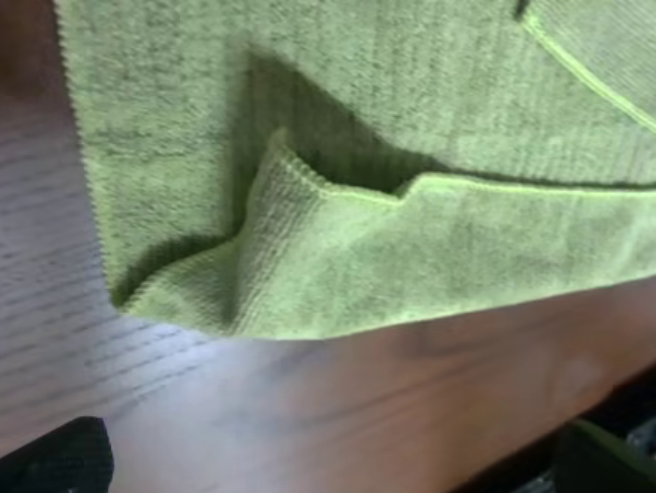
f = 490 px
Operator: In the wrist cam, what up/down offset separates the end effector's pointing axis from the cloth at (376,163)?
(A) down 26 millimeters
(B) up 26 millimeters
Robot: (B)
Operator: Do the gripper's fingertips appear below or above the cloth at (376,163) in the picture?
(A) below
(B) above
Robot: (A)
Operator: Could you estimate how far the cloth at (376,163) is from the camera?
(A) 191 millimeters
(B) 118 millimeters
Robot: (A)
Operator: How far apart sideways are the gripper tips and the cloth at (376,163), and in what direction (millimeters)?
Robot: Right 19 millimeters
